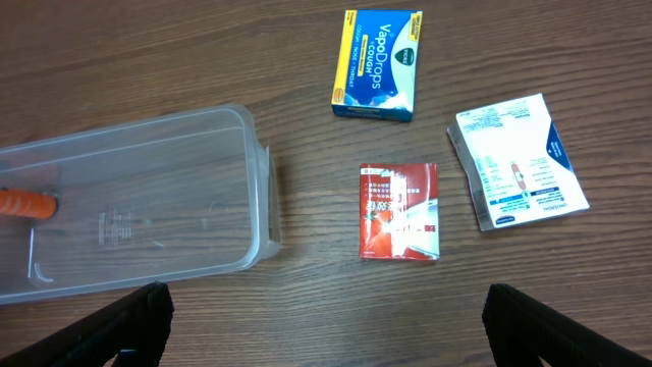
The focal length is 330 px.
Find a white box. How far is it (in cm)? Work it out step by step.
Pixel: (524, 185)
Edge pixels: (497, 104), (535, 220)
Size in the image = sqrt((535 - 497)^2 + (220 - 104)^2) = 122 px
True size ≈ 10.7 cm
Depth = focal length * true size / size in the image = 330 * 10.7 / 122 = 28.9 cm
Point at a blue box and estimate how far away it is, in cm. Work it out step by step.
Pixel: (377, 64)
Edge pixels: (339, 59), (415, 66)
Size in the image = sqrt((415 - 339)^2 + (66 - 59)^2) = 76 px
True size ≈ 7.7 cm
Depth = focal length * true size / size in the image = 330 * 7.7 / 76 = 33.4 cm
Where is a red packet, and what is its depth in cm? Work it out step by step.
Pixel: (399, 205)
Edge pixels: (399, 164), (399, 258)
Size in the image = 258 - 164 = 94 px
True size ≈ 8.5 cm
Depth = focal length * true size / size in the image = 330 * 8.5 / 94 = 29.8 cm
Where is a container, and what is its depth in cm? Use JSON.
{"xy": [161, 181], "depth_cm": 37.3}
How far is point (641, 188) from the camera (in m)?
0.30
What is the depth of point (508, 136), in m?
0.29
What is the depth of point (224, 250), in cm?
34.5
